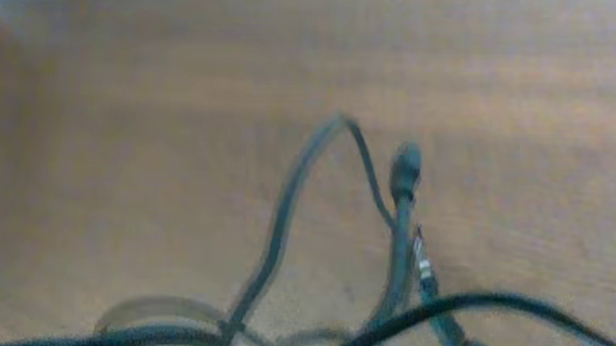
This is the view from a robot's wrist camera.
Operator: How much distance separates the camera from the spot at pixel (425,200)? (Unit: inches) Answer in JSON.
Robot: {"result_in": 16.3}
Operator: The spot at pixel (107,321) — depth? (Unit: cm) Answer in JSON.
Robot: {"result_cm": 51.5}
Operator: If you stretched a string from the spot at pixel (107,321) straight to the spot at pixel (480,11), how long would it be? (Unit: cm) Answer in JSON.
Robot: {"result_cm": 42.4}
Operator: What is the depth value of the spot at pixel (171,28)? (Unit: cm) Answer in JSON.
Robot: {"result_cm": 60.6}
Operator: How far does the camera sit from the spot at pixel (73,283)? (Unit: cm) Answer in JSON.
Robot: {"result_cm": 55.1}
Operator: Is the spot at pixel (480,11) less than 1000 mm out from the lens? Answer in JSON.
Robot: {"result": true}
